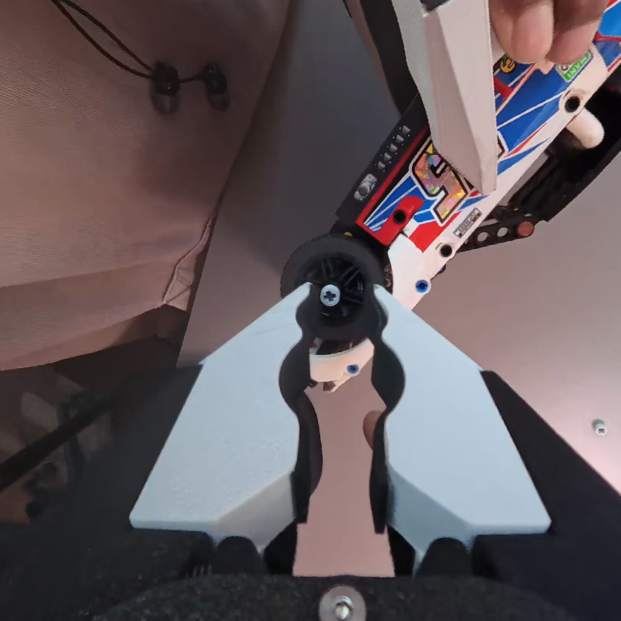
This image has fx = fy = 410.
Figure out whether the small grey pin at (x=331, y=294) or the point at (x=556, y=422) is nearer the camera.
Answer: the small grey pin at (x=331, y=294)
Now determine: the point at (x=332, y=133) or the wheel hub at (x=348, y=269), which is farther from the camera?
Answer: the point at (x=332, y=133)
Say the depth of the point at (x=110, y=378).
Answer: 44.1 centimeters
